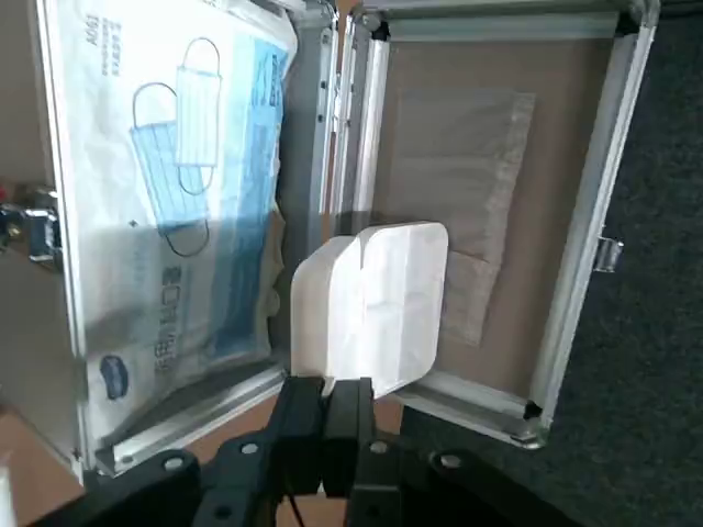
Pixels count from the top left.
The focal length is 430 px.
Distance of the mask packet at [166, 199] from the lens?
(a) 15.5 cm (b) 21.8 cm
b
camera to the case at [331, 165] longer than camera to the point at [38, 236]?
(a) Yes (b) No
a
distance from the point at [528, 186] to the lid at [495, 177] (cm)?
2.0 cm.
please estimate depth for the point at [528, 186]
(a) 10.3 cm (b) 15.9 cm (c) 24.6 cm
c
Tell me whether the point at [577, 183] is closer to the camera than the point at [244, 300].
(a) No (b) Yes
b
